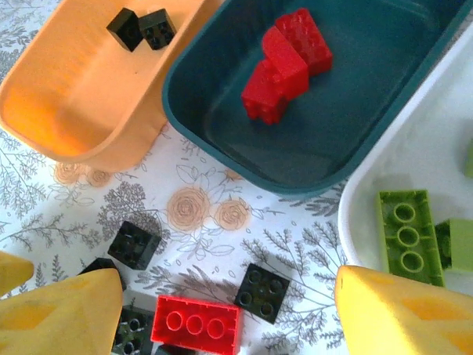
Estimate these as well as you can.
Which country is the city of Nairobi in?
Nairobi is in Kenya.
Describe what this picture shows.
Toy building bricks in red, black and green lie in plastic tubs and on a floral-patterned surface, with yellow gripper fingers at the lower edges.
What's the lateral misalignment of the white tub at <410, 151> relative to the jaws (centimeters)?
right: 14.5
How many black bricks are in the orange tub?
There are two black bricks in the orange tub.
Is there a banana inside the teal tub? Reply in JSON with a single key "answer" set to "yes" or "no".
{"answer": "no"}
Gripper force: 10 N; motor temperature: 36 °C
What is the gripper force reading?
The gripper force is 10 N.
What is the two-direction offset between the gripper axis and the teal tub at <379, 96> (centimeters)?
right: 13.3 / up: 1.6
